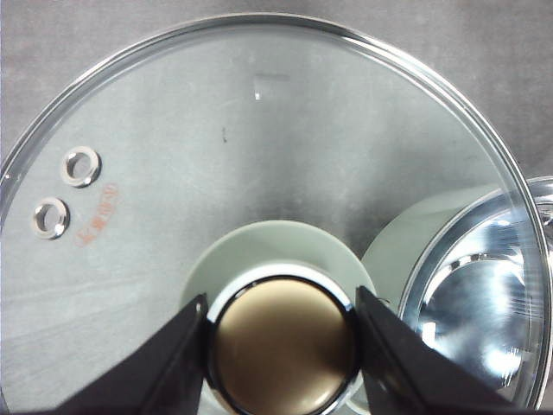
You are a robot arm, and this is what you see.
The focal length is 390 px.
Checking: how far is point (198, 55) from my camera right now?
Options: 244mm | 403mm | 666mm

403mm

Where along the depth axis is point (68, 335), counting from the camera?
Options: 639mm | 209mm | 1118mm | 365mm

365mm

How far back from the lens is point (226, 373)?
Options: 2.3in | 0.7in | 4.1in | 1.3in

4.1in

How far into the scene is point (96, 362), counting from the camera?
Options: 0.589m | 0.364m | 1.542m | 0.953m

0.364m

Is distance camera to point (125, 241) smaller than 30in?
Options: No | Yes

Yes

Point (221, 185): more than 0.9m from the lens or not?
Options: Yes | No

No

